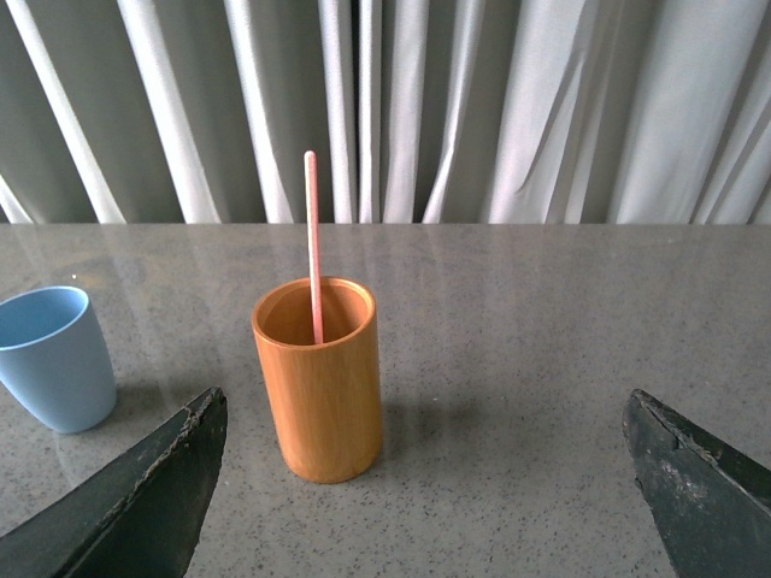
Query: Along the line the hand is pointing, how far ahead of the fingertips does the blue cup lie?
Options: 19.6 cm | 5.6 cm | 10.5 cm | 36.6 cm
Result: 19.6 cm
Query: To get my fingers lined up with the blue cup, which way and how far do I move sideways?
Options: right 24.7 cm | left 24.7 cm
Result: left 24.7 cm
